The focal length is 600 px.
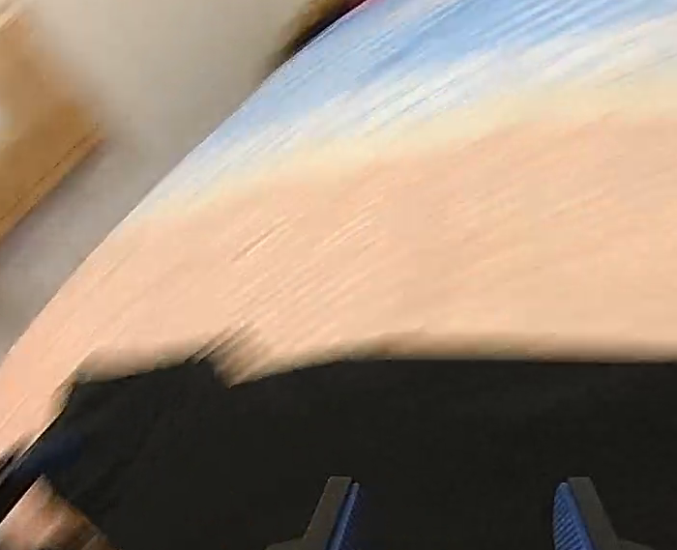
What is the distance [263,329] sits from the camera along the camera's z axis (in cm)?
42.4

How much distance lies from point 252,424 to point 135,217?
74.8 centimetres

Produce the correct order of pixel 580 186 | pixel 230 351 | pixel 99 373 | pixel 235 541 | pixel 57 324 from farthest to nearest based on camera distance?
pixel 57 324 → pixel 99 373 → pixel 230 351 → pixel 580 186 → pixel 235 541

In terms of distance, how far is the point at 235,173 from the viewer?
80.6cm

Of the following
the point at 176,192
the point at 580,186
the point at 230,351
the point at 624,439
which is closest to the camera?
the point at 624,439

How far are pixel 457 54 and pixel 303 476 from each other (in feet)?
1.958

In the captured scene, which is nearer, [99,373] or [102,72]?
[99,373]

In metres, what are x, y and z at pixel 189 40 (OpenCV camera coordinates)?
(-0.617, -0.925, 2.173)

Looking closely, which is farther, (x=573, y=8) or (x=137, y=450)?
(x=573, y=8)

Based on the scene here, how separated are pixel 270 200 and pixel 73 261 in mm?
1462

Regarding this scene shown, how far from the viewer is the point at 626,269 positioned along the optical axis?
258mm

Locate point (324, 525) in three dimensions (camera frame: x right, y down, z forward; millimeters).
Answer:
(-4, 44, 98)

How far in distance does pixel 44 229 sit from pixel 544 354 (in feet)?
6.156

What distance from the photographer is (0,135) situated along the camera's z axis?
1.622 metres

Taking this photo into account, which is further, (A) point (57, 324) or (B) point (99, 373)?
(A) point (57, 324)

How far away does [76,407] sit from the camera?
50.5 cm

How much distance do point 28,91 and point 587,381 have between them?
1951 millimetres

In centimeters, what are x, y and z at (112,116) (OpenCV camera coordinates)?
(-81.4, -56.5, 195.1)

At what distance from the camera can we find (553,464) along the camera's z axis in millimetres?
188

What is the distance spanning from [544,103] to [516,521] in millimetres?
382

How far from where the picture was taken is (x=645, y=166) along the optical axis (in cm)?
32.0

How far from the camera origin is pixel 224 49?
2296 millimetres

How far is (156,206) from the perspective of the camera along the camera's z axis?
3.135 ft
